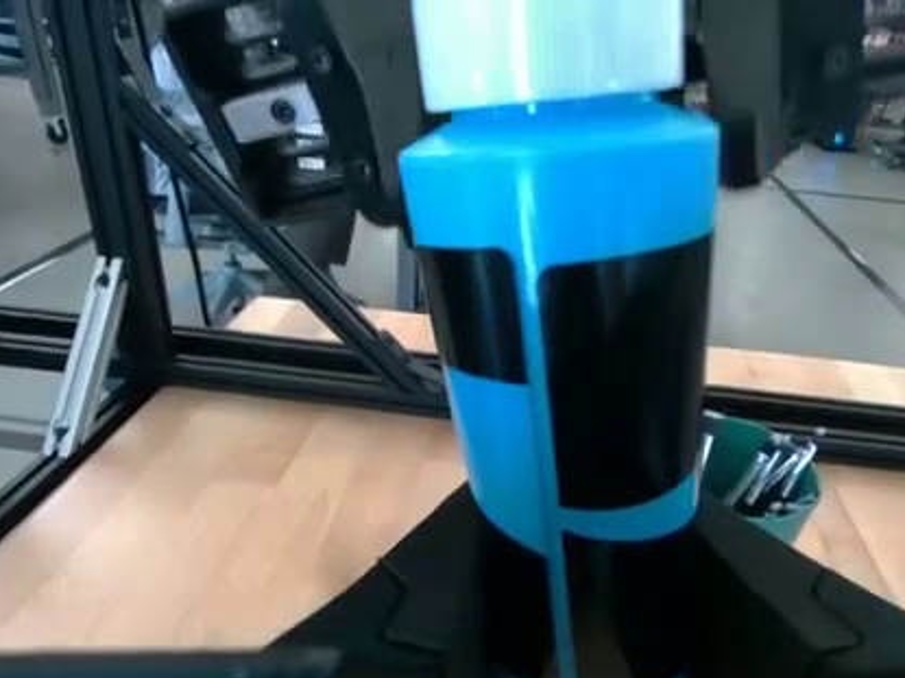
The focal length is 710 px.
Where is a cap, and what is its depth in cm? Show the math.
Location: (509, 51)
Edges: (419, 55), (681, 55)
Size in pixels = 681 − 419 = 262 px
Real size ≈ 2.6 cm
Depth = focal length × real size / size in pixels = 710 × 2.6 / 262 = 7.0 cm
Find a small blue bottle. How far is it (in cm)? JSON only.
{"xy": [561, 182], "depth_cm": 6.5}
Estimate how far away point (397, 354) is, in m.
0.566
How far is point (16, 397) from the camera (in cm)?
199.7
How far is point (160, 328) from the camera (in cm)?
56.7
